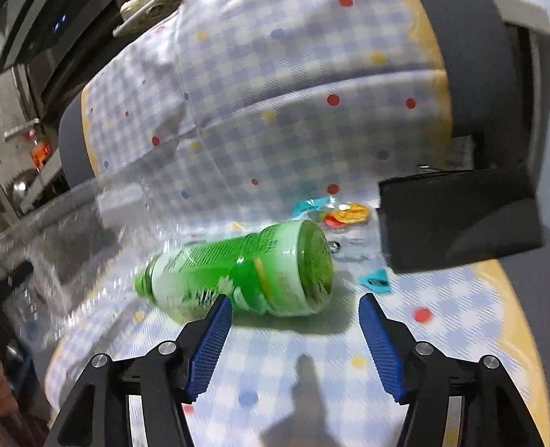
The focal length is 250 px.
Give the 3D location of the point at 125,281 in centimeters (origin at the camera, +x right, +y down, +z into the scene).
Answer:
(-24.1, 8.8, 33.9)

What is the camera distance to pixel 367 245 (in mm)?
243

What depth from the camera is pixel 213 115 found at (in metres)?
0.275

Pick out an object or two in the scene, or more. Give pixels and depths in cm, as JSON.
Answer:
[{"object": "black box", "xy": [460, 220], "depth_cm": 16.3}, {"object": "checked cloth", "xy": [291, 132], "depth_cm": 26.7}, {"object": "green bottle", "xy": [247, 272], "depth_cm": 15.9}]

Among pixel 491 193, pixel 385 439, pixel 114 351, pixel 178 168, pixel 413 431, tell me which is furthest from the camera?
pixel 178 168

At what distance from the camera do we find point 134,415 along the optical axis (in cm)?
14.3

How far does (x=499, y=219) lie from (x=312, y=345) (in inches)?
7.72

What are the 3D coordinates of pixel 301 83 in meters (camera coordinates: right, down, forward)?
(0.026, -0.150, 0.233)

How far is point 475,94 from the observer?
0.585 ft

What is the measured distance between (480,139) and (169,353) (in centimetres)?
35.2

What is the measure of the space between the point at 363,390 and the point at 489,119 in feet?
1.017

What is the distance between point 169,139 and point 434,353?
364mm

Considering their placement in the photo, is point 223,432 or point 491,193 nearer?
point 223,432

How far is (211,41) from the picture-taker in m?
0.232

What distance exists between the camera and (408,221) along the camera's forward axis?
17.2cm

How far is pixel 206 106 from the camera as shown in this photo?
0.889ft

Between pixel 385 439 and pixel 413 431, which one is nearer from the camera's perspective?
pixel 413 431

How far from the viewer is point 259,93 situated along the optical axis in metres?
0.248
